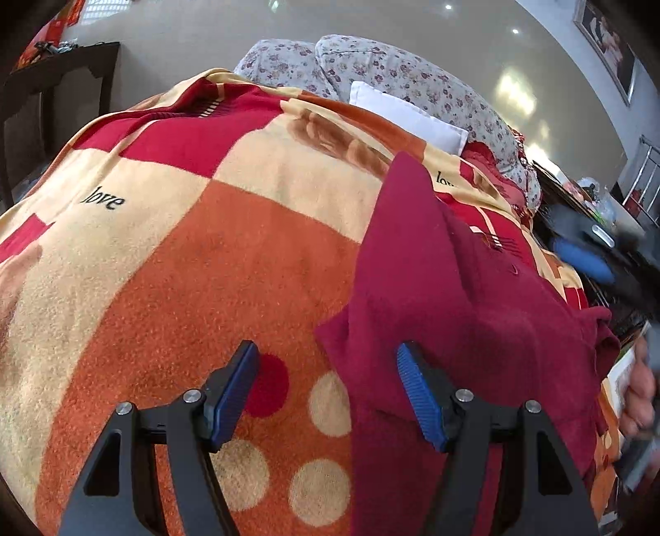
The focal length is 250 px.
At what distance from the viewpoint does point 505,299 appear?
0.198m

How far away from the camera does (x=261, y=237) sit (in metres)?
0.163

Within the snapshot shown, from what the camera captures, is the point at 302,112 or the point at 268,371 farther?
the point at 302,112

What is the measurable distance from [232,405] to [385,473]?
88 millimetres

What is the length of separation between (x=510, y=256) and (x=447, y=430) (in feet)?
1.051

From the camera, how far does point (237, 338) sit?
12.3 cm

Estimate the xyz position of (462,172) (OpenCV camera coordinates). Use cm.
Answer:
(26.7, -20.8, 42.3)

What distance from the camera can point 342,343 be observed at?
0.472ft

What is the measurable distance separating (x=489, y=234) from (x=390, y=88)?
2.052 feet

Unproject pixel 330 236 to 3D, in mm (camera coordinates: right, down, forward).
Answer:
(2, -30, 183)

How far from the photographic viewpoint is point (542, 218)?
3.170ft

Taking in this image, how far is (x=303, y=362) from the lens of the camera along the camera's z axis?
0.132m

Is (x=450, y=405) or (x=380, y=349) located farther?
(x=380, y=349)

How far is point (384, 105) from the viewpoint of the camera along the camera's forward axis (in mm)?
620

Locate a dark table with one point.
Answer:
(45, 76)

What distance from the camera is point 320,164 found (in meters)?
0.204

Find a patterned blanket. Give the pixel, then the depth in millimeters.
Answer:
[206,231], 148 millimeters

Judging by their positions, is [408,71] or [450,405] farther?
[408,71]

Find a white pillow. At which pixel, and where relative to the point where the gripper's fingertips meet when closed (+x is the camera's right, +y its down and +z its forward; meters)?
[408, 116], offset (0.243, -0.521, 0.493)

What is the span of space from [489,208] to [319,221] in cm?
40.8

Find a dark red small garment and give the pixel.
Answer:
[462,289]
